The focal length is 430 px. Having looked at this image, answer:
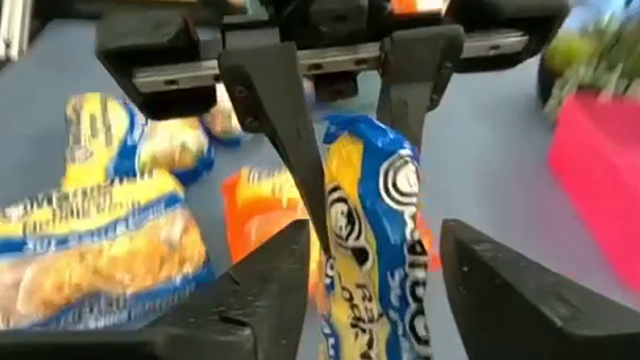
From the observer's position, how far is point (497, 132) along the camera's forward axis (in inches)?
17.67

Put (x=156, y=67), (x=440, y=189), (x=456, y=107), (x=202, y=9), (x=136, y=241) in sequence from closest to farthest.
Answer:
(x=156, y=67)
(x=136, y=241)
(x=440, y=189)
(x=456, y=107)
(x=202, y=9)

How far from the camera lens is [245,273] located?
77 mm

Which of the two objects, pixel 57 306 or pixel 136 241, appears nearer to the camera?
pixel 57 306

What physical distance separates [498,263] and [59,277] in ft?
0.789

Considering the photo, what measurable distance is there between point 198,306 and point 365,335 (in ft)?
0.198

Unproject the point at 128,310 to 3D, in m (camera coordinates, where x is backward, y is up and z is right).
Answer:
(-0.250, -0.073, -0.107)

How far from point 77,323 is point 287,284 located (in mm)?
215

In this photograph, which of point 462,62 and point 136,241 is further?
point 136,241

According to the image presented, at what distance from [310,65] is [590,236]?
0.290 metres

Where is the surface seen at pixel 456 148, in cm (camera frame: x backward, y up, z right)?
(-42.1, 3.1, 13.6)

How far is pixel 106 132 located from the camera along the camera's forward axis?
1.144 feet

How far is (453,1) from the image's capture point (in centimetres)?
18.2

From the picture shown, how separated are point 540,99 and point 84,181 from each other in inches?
19.01

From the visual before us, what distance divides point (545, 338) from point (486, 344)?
0.021 meters

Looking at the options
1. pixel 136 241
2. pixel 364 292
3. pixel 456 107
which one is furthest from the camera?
pixel 456 107

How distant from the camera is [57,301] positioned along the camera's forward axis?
0.762ft

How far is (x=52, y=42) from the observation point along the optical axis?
1.741 feet

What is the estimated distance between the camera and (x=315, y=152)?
6.24 inches

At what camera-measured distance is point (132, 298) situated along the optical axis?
248mm

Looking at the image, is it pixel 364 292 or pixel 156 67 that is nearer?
pixel 364 292

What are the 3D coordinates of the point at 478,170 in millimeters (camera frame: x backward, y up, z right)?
(-395, 9, 148)

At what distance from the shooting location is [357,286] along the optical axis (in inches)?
4.51
